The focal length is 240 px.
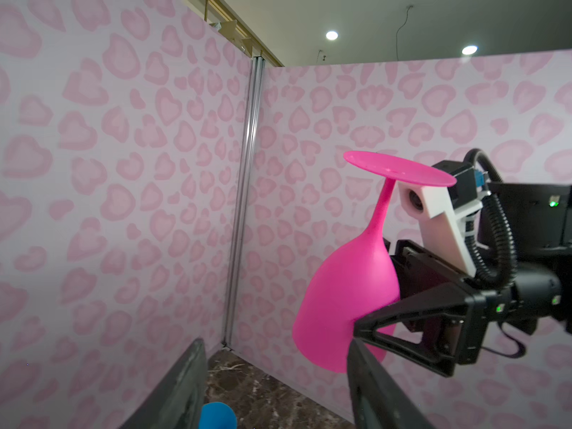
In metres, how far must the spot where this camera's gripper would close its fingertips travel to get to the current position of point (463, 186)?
0.19

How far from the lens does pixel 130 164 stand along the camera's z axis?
49.5 centimetres

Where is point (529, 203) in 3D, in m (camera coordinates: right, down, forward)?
(0.206, -0.008, 0.214)

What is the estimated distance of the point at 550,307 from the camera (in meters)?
0.22

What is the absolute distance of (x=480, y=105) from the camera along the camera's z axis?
1.946 ft

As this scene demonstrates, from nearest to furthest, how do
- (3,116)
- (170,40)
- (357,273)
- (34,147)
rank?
(357,273), (3,116), (34,147), (170,40)

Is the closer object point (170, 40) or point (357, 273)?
point (357, 273)

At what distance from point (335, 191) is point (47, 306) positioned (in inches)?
27.45

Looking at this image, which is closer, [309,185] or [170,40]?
[170,40]

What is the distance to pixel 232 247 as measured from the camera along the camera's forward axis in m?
0.86

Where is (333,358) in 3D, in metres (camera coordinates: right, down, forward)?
(0.040, 0.116, 0.208)

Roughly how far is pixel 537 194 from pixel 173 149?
0.63 metres

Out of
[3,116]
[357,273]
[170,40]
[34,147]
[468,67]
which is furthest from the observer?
[468,67]

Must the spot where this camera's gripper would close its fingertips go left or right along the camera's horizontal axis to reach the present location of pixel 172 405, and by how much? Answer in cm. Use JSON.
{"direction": "left", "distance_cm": 2.5}

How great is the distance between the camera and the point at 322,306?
0.676ft

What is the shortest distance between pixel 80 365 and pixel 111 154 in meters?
0.40

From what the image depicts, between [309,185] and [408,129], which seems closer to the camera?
[408,129]

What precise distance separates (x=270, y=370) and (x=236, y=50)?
1009 millimetres

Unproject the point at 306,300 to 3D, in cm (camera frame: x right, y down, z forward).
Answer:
(1.8, 7.6, 22.7)

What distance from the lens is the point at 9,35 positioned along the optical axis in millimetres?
316

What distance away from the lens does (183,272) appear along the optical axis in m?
0.68

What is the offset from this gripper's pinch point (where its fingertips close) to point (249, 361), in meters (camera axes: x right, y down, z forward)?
(-0.121, 0.423, 0.727)

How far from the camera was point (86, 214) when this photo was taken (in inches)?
17.17

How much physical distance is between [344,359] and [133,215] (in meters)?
0.51

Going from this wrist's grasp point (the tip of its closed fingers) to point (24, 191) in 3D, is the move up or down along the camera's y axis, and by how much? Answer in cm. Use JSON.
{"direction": "up", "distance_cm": 8.4}

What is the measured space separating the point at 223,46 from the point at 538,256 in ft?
2.51

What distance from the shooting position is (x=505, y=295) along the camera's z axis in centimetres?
20.0
